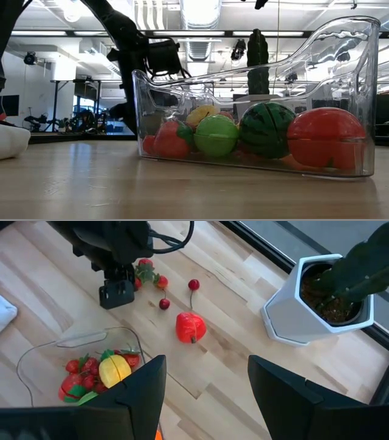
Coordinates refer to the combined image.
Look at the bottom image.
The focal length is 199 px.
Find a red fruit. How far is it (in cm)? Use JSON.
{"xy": [191, 327], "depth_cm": 36.8}
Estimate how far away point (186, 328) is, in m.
0.368
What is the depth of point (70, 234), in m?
0.256
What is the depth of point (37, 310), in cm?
39.9
